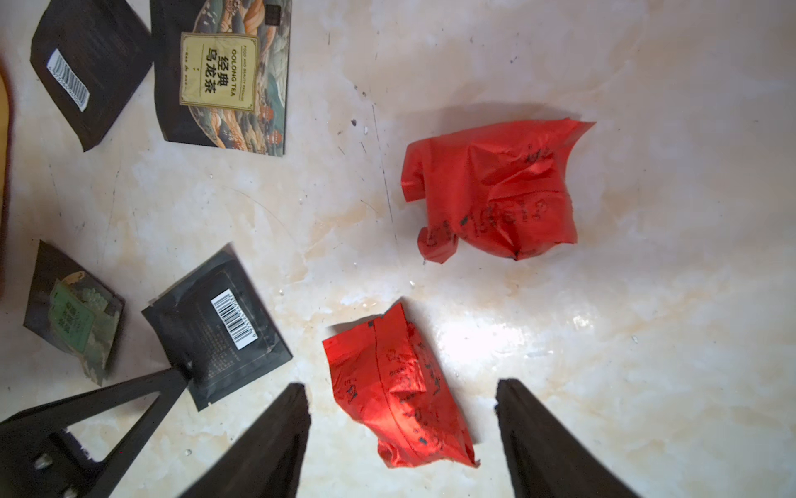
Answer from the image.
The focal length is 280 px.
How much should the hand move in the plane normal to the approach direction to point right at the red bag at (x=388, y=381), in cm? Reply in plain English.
You'd move 1 cm to the left and 3 cm down.

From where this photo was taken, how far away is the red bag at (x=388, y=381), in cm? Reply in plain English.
Its depth is about 14 cm.

